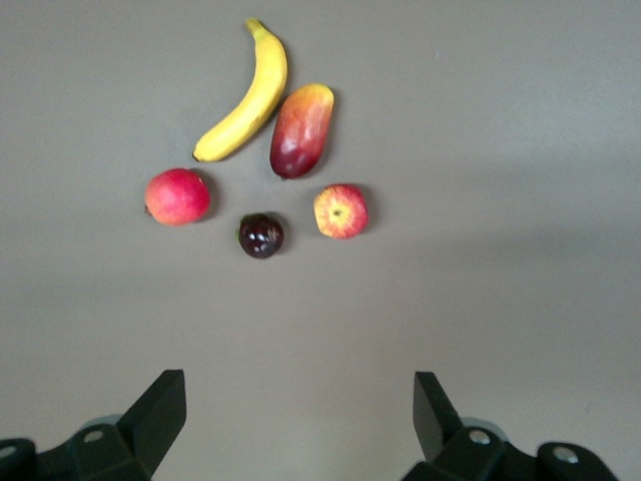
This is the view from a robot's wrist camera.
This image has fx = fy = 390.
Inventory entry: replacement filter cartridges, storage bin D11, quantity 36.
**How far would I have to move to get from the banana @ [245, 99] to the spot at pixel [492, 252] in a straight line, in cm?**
approx. 37.6 centimetres

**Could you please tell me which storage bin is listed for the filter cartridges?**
Bin D11

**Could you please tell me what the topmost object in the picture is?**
The topmost object is a yellow banana.

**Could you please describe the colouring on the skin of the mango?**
Dark red blending into yellow-orange

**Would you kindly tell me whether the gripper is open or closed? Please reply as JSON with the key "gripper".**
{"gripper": "open"}

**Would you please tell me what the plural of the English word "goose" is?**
Geese

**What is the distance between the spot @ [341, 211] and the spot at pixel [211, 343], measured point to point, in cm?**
approx. 30.1 centimetres

